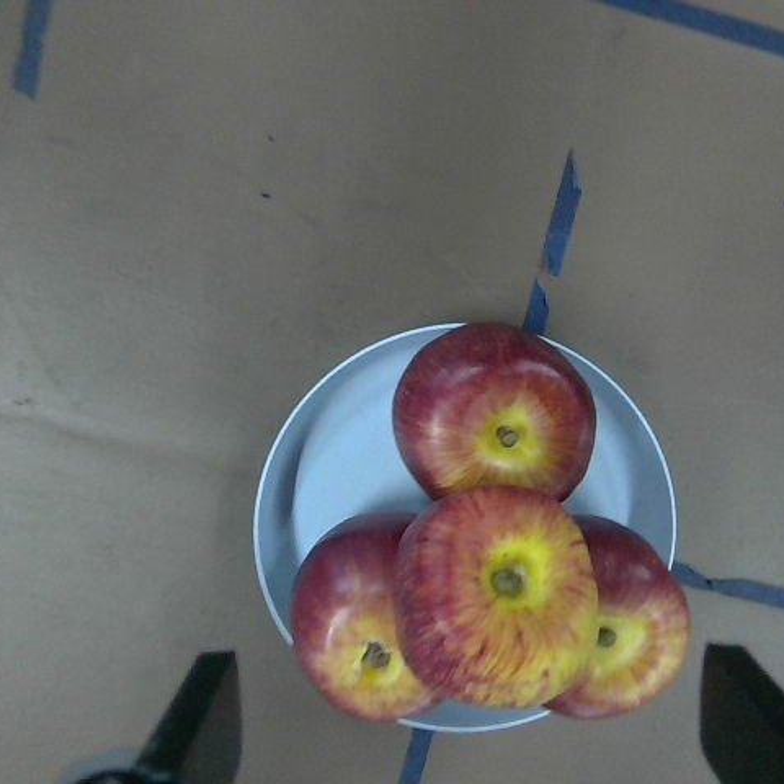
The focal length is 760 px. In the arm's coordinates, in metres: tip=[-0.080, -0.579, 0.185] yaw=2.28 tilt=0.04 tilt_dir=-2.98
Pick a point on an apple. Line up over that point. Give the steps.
Apple: at (492, 407)
Going straight down, the gripper lands at: (448, 577)
Gap right in the image ≈ 0.019 m
Gap up in the image ≈ 0.045 m
Image right, in the arm's axes = (cos(yaw), sin(yaw)) = (cos(2.28), sin(2.28)) = (-0.651, 0.759)
Image up, in the arm's axes = (-sin(yaw), cos(yaw)) = (-0.759, -0.651)
Move = gap right * image right + gap up * image up = 0.019 * (-0.651, 0.759) + 0.045 * (-0.759, -0.651) = (-0.047, -0.015) m
New position = tip + move = (-0.080, -0.579) + (-0.047, -0.015) = (-0.127, -0.594) m
Length of the move = sqrt((-0.047)^2 + (-0.015)^2) = 0.049 m
Lined up before the move (within 0.02 m)? 0.049 >= 0.02, so no
